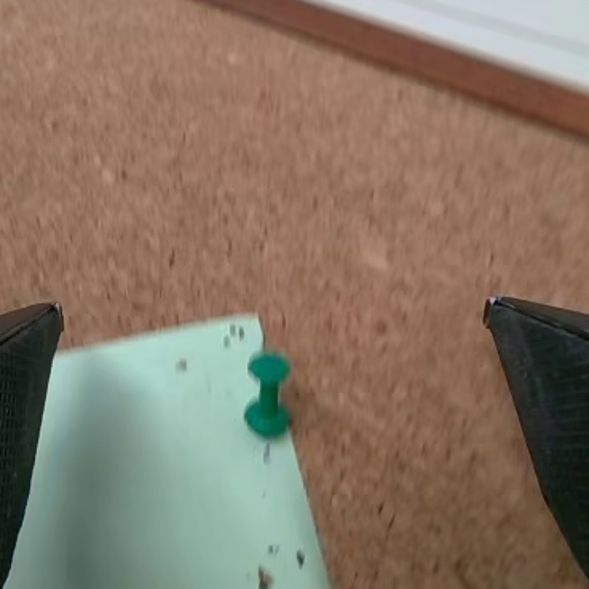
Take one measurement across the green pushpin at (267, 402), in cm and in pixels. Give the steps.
Physical size ~ 1.5 cm
Endpoints: (267, 351), (267, 439)
Size in pixels = 439 - 351 = 88 px
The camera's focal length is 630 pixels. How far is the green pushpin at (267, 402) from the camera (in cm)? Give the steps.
Depth = focal length * physical size / size in pixels = 630 * 1.5 / 88 = 10.7 cm
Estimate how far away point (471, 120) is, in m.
0.158
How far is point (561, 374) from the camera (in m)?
0.082
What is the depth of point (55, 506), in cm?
10.0
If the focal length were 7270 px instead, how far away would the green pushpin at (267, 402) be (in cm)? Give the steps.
Depth = focal length * physical size / size in pixels = 7270 * 1.5 / 88 = 123.9 cm
